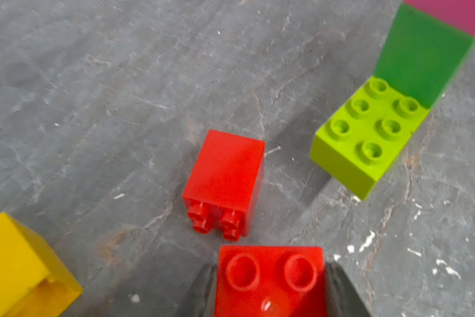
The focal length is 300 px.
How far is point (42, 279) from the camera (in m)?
0.12
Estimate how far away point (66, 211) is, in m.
0.17
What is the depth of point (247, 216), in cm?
14.2
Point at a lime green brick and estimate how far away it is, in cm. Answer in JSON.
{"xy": [358, 145], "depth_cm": 12.9}
